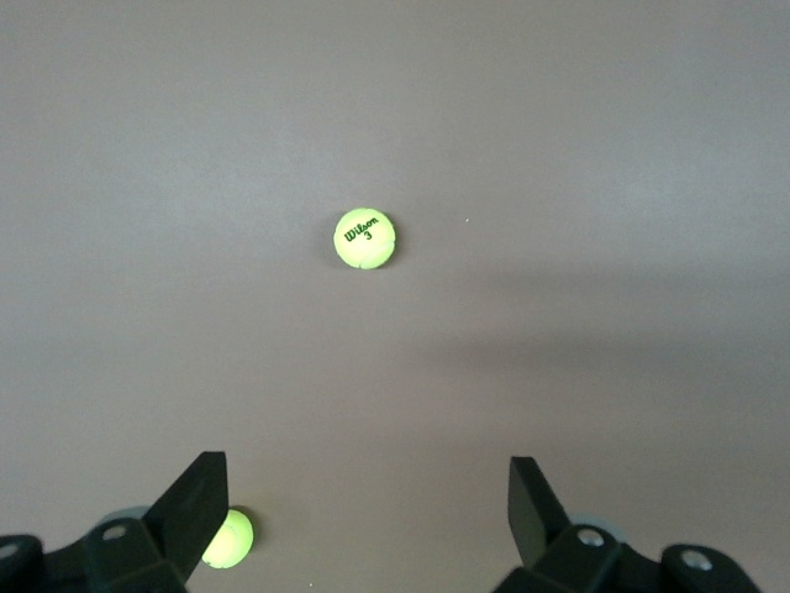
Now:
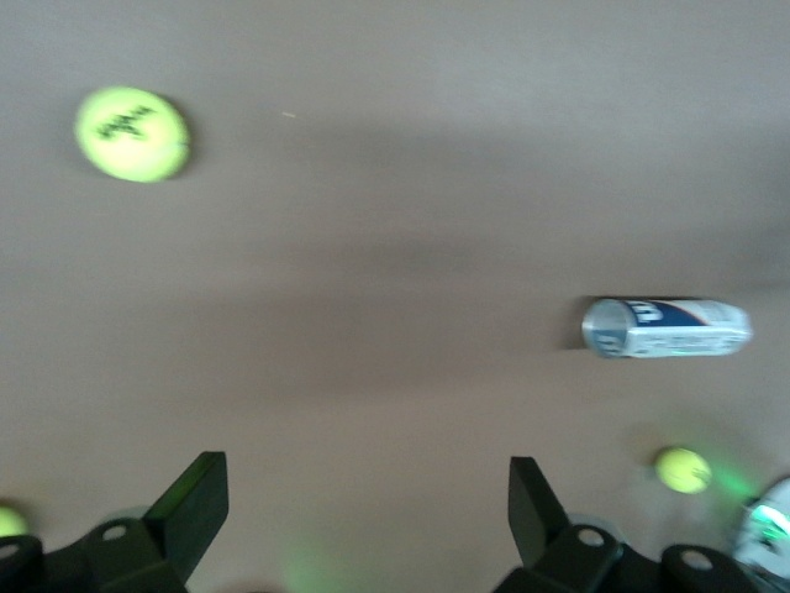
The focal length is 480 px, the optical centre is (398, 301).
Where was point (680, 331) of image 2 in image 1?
out of view
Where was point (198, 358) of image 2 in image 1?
[389, 407]
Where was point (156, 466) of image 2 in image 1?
[350, 498]
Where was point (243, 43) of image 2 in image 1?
[437, 175]
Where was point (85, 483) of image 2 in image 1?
[299, 504]
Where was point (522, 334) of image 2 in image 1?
[684, 410]
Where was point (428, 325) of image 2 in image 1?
[585, 393]
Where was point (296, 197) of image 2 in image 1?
[471, 280]
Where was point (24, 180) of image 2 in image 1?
[294, 271]
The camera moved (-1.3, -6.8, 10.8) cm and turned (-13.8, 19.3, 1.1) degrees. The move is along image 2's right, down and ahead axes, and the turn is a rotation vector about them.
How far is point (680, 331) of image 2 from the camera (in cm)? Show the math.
In image 1: out of view, so can't triangulate
Depth by eye ≈ 58.3 cm
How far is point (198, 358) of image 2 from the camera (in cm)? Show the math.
In image 1: (389, 407)
Lens distortion: small
Without the rotation = (389, 407) rotated by (13.8, -19.3, -1.1) degrees = (222, 293)
Parallax in y = 293 - 358 = -65 px
Pixels from centre = 293 - 301 = -8 px
Depth = (focal length × move down - pixels from centre × move ahead) / parallax = (480 × (-6.8) - (-8) × 10.8) / (-65) = (-3264 - (-86.4)) / (-65) = -3177.6 / (-65) = 48.9 cm
